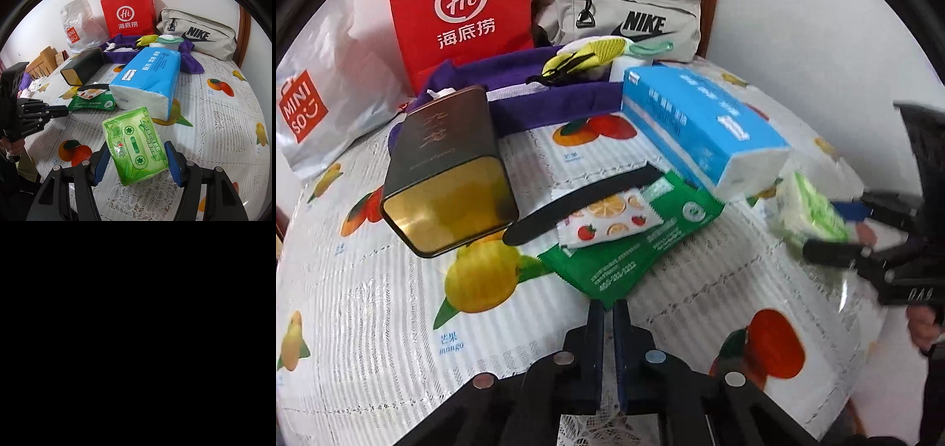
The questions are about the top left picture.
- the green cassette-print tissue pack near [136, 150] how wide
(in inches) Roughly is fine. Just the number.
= 2
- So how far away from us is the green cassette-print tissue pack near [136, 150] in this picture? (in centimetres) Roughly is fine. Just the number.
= 10
